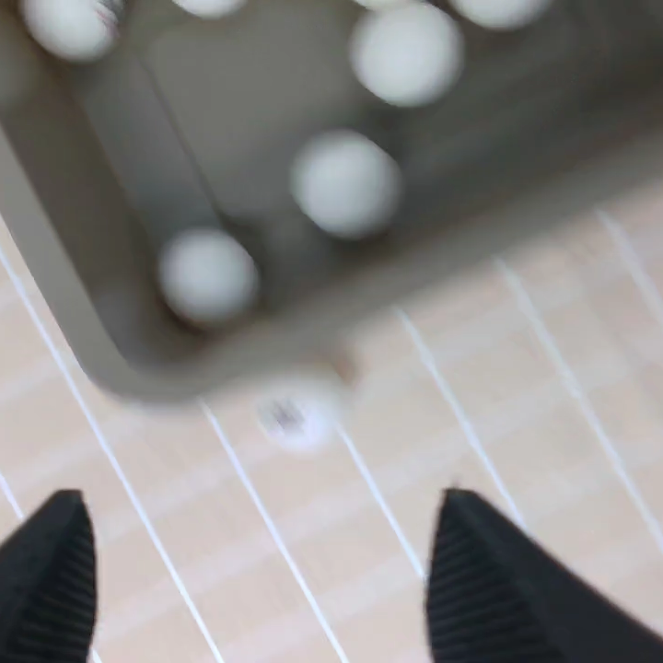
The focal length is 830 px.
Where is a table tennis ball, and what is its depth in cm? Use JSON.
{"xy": [406, 38], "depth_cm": 33.0}
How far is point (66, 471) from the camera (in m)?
0.37
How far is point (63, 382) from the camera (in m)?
0.37
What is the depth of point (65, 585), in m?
0.10
